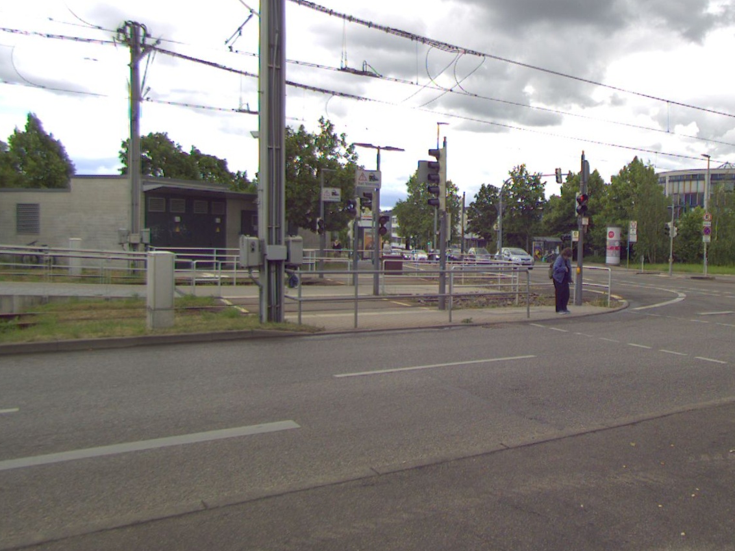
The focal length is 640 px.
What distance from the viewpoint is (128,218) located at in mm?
23797

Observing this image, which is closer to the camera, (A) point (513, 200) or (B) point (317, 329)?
(B) point (317, 329)

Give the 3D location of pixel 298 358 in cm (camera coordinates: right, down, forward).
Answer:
(-84, 101, 843)

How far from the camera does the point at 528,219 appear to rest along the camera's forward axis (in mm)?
76196

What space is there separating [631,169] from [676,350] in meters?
68.2

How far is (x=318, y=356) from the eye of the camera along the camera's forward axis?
8755mm

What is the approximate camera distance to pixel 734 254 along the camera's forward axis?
51.4 m

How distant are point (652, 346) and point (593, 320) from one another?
3.22 metres

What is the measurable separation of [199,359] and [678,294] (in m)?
15.4

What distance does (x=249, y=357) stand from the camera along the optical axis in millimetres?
8472

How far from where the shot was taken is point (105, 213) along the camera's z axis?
1152 inches

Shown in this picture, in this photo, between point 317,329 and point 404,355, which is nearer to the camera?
point 404,355

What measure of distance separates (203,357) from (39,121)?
4278 cm

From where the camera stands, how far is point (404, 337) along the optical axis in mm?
10185

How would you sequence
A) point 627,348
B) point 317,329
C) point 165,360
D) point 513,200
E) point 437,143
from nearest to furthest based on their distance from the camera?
point 165,360
point 627,348
point 317,329
point 437,143
point 513,200

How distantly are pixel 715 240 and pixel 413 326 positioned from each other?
4901cm

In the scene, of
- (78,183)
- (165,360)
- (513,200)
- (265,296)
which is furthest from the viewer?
(513,200)

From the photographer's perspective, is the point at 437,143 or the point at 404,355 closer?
the point at 404,355

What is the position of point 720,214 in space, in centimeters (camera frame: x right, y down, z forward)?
(3060, -505, 5137)

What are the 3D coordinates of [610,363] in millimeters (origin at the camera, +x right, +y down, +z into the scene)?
(3098, 1084, 7823)

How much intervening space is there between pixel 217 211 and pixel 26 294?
18.1m

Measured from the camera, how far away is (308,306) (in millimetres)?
14935

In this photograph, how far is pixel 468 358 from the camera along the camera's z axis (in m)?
8.27
